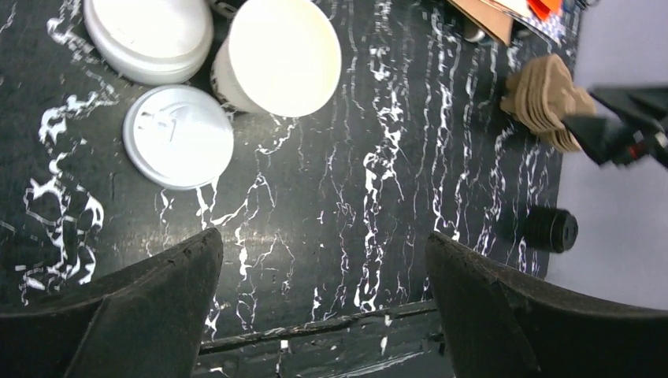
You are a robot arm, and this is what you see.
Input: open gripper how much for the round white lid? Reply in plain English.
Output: Around 9 cm across.
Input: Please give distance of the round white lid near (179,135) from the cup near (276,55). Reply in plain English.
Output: Just about 12 cm.
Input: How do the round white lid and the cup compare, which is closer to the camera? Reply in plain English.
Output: Looks like the cup.
